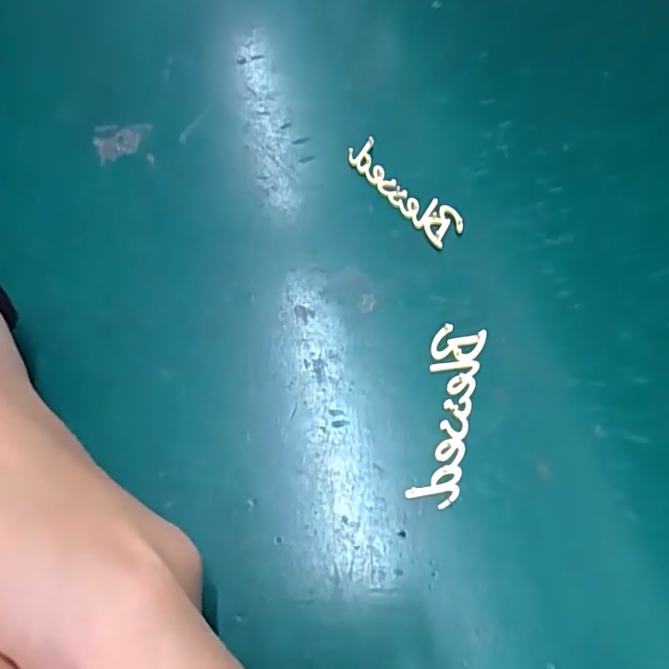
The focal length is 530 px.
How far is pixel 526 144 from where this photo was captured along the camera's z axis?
249mm

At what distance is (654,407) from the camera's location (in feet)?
0.600

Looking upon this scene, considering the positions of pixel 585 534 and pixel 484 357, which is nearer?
pixel 585 534

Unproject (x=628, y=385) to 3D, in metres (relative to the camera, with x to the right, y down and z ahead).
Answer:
(0.104, 0.018, 0.187)

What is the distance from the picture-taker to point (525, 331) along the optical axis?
199 mm

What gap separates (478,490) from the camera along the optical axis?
169mm

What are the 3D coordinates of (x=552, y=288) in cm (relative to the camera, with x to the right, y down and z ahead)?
(8.5, -1.8, 20.8)

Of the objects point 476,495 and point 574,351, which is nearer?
point 476,495

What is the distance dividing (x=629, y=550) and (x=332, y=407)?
0.333 feet

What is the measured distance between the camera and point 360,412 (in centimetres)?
18.3

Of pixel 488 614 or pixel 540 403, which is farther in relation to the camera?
pixel 540 403

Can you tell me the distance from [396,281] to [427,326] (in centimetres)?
2.4

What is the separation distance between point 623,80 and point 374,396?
211mm

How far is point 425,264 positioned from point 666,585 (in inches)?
5.21

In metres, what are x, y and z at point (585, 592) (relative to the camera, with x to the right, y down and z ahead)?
(0.073, 0.075, 0.155)

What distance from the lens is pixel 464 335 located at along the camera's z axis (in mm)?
196

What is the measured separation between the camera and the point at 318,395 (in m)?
0.186

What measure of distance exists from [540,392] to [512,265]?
56 mm

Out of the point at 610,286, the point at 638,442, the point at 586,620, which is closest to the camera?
the point at 586,620

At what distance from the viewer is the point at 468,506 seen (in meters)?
0.167

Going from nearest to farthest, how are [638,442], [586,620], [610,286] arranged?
[586,620] < [638,442] < [610,286]

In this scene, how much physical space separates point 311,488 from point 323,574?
1.01 inches

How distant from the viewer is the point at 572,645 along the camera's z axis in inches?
5.83
